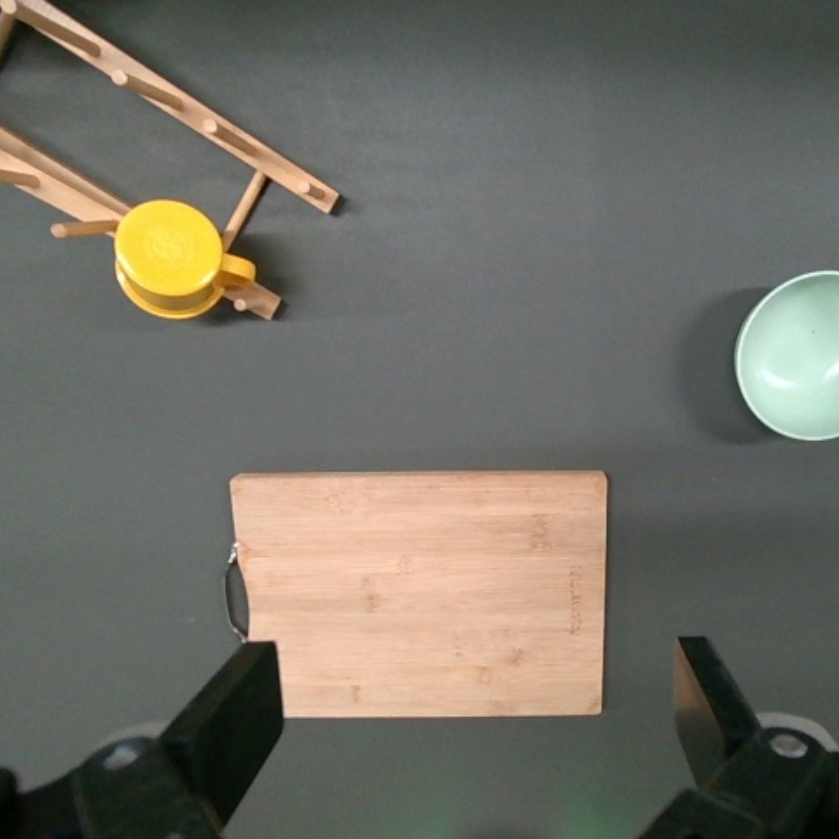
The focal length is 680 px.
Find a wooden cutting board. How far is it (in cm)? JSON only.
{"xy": [409, 593], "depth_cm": 61.6}
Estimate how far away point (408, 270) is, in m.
0.567
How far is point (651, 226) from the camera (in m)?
0.562
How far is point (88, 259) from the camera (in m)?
0.562
